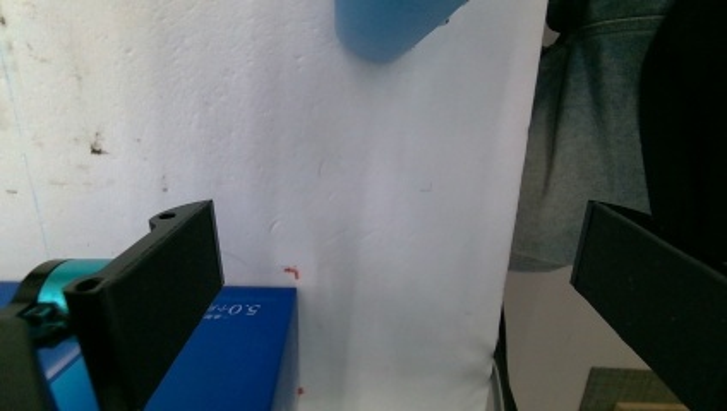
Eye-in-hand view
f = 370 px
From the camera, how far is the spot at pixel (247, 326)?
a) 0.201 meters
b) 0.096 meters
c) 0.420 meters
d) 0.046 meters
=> a
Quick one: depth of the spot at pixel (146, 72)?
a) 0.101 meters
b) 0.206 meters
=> b
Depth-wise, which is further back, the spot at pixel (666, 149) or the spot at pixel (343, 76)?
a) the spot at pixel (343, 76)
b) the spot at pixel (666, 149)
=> b
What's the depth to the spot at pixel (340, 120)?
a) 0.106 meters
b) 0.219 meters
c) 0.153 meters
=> b
